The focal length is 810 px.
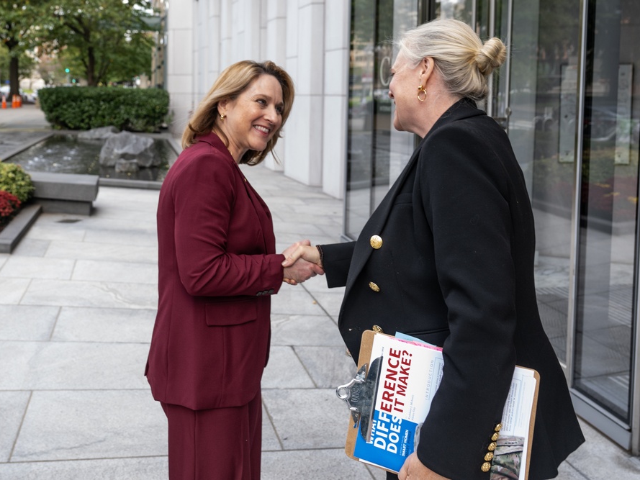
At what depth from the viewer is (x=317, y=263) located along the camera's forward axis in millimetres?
2753

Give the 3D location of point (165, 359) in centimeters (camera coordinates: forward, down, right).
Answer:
(260, 38, -49)

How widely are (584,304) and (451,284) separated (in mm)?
3149

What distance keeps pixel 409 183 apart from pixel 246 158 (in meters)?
1.10

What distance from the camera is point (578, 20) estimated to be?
5.21 meters

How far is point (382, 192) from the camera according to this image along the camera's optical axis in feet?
29.2

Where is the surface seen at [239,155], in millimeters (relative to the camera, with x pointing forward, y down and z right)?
(2765, -290, -275)

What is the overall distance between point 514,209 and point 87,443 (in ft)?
9.58

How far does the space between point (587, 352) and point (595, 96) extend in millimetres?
1480

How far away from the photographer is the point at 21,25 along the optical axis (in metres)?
35.2

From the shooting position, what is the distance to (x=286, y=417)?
4531mm

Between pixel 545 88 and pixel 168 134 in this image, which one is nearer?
pixel 545 88

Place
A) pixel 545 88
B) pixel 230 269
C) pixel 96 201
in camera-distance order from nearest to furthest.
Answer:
pixel 230 269
pixel 545 88
pixel 96 201

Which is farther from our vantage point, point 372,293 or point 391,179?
point 391,179

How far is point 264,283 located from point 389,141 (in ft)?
21.0

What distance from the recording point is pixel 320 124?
16253 mm

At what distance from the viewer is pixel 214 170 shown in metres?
2.45

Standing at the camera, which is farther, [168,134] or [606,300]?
[168,134]

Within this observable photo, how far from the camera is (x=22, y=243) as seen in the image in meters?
9.01

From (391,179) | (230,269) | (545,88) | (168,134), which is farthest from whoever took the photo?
(168,134)

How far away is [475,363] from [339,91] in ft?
43.2

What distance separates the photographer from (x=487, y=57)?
6.47ft

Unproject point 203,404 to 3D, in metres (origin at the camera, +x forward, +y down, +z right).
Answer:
(2.56, 0.52, -0.37)
